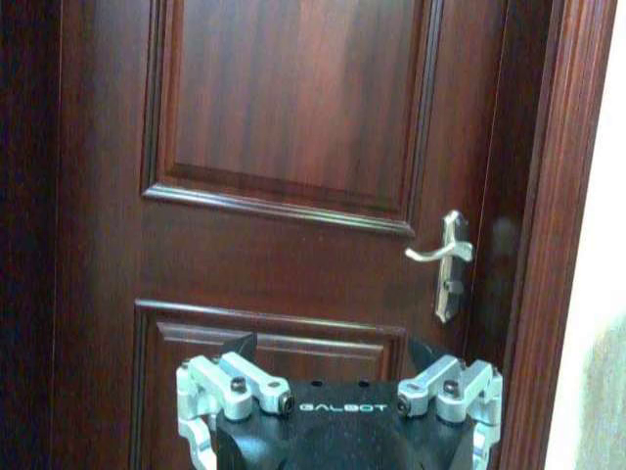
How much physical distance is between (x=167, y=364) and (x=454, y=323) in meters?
0.509

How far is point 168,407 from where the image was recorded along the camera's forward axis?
554 mm

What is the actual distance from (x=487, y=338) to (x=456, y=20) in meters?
0.403

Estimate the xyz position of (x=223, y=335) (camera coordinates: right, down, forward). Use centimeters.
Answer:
(-15.9, 12.3, 54.9)

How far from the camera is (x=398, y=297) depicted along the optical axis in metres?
0.575

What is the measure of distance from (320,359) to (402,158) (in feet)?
0.988

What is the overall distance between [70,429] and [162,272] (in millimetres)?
253

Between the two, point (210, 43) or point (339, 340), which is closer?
point (210, 43)

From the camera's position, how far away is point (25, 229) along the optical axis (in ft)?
1.466

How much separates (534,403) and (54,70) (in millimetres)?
801

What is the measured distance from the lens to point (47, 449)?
0.525m

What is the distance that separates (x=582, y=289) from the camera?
0.505m

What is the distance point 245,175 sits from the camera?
1.741 ft

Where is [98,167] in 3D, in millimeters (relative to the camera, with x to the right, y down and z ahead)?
(-346, -84, 507)

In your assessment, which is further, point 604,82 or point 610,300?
point 610,300

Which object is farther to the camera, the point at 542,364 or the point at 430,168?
the point at 430,168

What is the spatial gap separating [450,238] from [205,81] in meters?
0.456

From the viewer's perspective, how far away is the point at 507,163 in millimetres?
518

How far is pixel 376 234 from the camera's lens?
560mm

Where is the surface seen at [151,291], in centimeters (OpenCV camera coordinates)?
(-27.5, 6.5, 53.3)

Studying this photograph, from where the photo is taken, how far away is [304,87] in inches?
20.75
